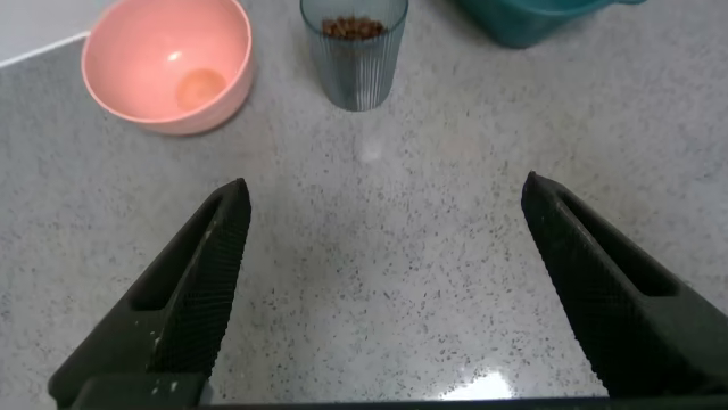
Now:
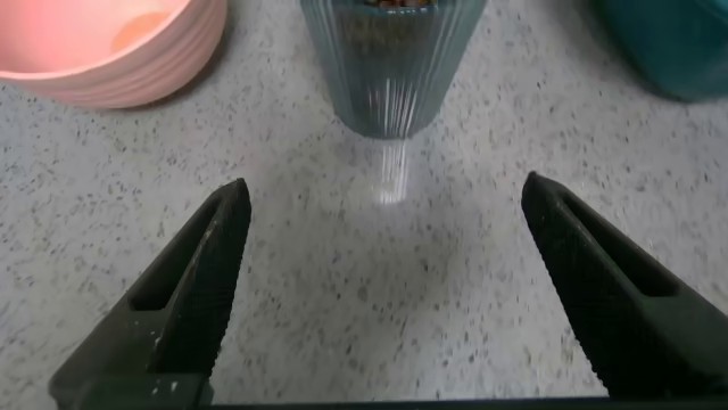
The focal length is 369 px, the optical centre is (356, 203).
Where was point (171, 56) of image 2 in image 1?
[240, 89]
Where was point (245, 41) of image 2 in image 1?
[260, 73]
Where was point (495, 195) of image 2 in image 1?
[436, 123]
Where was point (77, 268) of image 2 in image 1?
hidden
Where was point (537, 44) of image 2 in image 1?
[436, 34]
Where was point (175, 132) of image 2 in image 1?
[237, 138]
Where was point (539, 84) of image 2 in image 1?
[444, 56]
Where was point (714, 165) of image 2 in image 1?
[545, 77]
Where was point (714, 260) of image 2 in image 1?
[555, 125]
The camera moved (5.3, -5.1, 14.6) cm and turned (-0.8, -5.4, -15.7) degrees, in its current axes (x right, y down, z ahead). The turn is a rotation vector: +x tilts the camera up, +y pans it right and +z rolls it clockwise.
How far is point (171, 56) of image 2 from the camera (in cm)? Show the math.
Match in image 1: (240, 89)
Lens distortion: small
Without the rotation = (240, 89) rotated by (0.8, 5.4, 15.7) degrees = (311, 64)
Shift in x = 311 - 171 = 140 px
Pixels from centre = 311 - 356 = -45 px
Depth = (focal length · move right - pixels from centre · move ahead) / shift = (369 · 5.3 - (-45) · 14.6) / 140 = (1955.7 - (-657)) / 140 = 2612.7 / 140 = 18.7 cm
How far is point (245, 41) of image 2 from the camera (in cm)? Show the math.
Match in image 1: (260, 73)
Lens distortion: small
Without the rotation = (260, 73) rotated by (0.8, 5.4, 15.7) degrees = (334, 53)
Shift in x = 334 - 245 = 89 px
Pixels from centre = 334 - 356 = -22 px
Depth = (focal length · move right - pixels from centre · move ahead) / shift = (369 · 5.3 - (-22) · 14.6) / 89 = (1955.7 - (-321.2)) / 89 = 2276.9 / 89 = 25.6 cm
